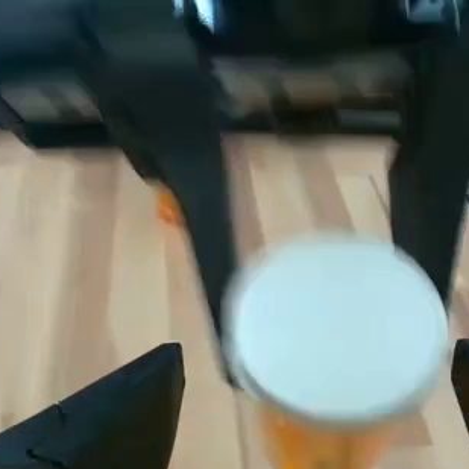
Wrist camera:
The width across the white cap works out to 4.1cm.
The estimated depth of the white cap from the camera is 9.3cm.
